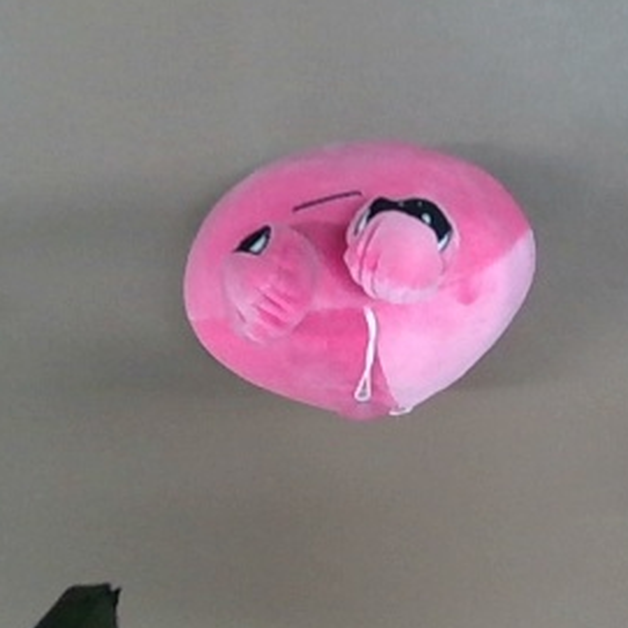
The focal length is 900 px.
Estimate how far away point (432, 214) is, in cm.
39.5
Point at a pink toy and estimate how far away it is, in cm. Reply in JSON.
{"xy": [358, 272], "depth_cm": 38.7}
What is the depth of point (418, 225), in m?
0.38
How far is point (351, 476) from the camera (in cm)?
59.6
